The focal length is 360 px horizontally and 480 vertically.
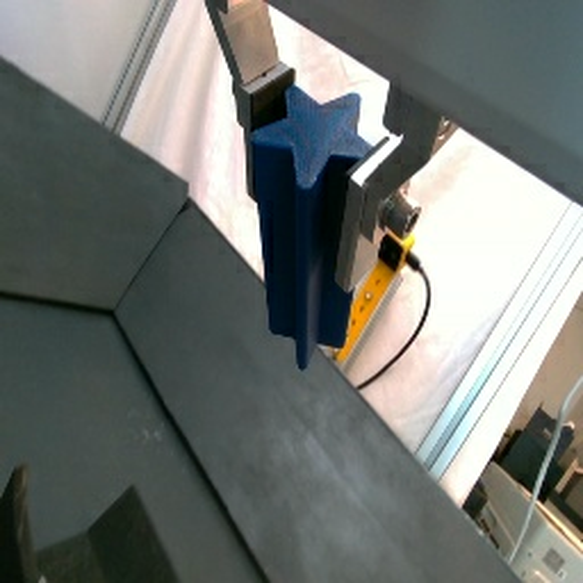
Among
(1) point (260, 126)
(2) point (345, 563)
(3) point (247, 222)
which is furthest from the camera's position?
(3) point (247, 222)

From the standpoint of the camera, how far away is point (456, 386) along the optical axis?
51.3 centimetres

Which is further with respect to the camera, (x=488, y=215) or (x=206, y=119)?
(x=206, y=119)

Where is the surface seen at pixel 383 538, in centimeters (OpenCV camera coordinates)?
(10.8, 20.1, 38.7)

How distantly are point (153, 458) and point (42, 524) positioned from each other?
0.127 metres

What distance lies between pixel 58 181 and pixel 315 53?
50.7cm

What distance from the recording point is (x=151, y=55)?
3.002ft

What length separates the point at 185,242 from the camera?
601 mm

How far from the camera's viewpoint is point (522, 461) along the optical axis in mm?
3653

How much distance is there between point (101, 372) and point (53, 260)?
0.128 metres

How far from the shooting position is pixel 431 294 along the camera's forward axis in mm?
544

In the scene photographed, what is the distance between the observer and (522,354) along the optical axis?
467 millimetres

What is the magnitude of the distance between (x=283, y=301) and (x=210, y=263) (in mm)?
456

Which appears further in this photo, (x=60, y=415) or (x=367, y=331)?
(x=367, y=331)

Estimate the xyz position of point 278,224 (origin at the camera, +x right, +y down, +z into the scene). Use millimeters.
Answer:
(-2, -19, 127)

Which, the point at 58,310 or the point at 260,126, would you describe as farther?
the point at 58,310

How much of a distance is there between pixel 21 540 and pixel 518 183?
0.624 m

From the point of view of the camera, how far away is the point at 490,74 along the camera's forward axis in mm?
62

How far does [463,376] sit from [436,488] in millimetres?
145

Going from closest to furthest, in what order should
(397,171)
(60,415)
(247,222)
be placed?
(397,171) → (60,415) → (247,222)

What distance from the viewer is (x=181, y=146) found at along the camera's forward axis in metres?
0.824

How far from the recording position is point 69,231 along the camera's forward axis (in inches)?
18.40

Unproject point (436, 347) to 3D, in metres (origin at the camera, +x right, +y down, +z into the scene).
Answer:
(0.227, 0.060, 0.532)
